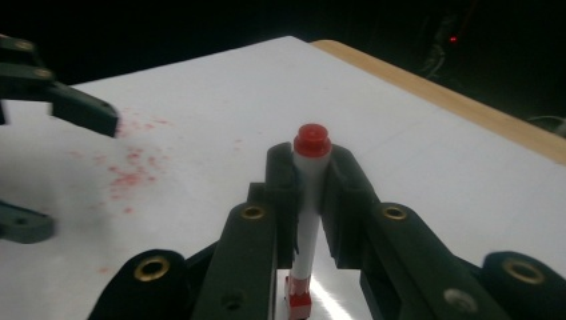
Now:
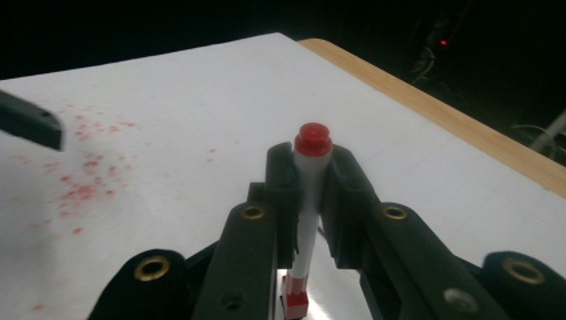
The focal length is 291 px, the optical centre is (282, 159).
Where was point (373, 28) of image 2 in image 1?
[380, 29]
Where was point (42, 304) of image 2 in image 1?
[106, 268]
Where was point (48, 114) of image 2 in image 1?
[107, 104]
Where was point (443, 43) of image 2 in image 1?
[453, 39]
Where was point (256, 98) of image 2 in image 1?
[274, 94]
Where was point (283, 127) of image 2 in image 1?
[301, 118]
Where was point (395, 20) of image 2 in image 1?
[402, 20]
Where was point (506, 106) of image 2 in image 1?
[522, 98]
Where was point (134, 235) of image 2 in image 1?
[176, 212]
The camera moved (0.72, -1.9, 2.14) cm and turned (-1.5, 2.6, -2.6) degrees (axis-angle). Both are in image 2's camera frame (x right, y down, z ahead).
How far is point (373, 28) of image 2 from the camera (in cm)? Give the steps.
Same point in image 1: (380, 29)
Lens distortion: small
With the camera's turn undone = (380, 29) rotated by (1.5, -2.6, 2.6) degrees = (372, 26)
Parallax in y = 26 - 28 = -2 px, too small to triangulate
Estimated depth: about 131.3 cm
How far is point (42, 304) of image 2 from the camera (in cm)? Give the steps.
Same point in image 1: (106, 268)
Lens distortion: small
With the camera's turn undone = (106, 268) rotated by (1.5, -2.6, 2.6) degrees = (84, 254)
Parallax in y = 254 - 304 = -50 px
Pixels from centre = 254 - 159 = 95 px
Depth = (focal length * move down - pixels from centre * move ahead) / parallax = (291 * (-1.9) - 95 * 2.14) / (-50) = (-552.9 - 203.3) / (-50) = -756.2 / (-50) = 15.1 cm
